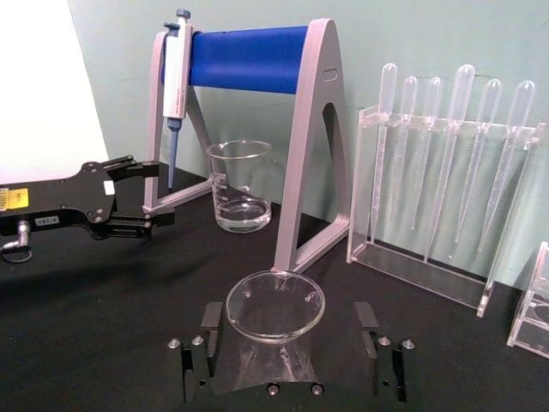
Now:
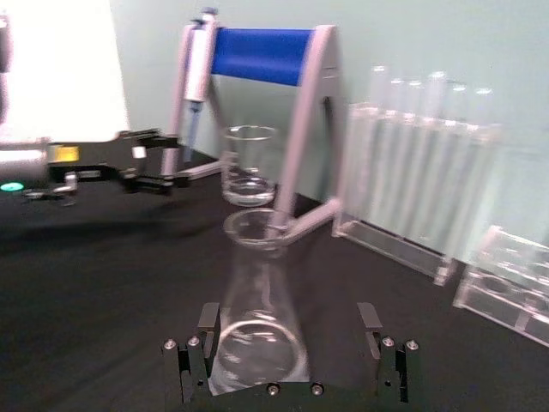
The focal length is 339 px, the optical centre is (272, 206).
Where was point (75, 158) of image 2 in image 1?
[27, 203]
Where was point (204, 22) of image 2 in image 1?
[175, 27]
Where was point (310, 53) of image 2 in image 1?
[307, 53]
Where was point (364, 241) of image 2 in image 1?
[382, 266]
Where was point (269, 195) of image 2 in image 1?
[266, 216]
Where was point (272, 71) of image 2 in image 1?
[261, 78]
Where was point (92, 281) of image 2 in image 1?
[59, 352]
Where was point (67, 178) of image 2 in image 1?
[19, 229]
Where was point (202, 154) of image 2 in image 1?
[187, 173]
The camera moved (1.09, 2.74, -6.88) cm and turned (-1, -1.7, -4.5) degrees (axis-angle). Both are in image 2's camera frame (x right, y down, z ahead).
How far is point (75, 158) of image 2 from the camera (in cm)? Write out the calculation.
Same point in image 1: (27, 203)
Lens distortion: small
With the camera's turn undone = (27, 203) rotated by (1, 1.7, 4.5) degrees = (43, 179)
Parallax in x = 43 - 75 = -32 px
Pixels from centre = 43 - 272 = -229 px
Depth = (focal length · move right - pixels from centre · move ahead) / parallax = (339 · 1.09 - (-229) · (-6.88)) / (-32) = (369.51 - 1575.52) / (-32) = -1206.01 / (-32) = 37.7 cm
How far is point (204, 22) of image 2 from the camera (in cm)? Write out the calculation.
Same point in image 1: (175, 27)
Lens distortion: small
With the camera's turn undone = (175, 27) rotated by (1, 1.7, 4.5) degrees = (199, 14)
Parallax in y = 14 - 22 = -8 px, too small to triangulate
Depth by eye ≈ 49.6 cm
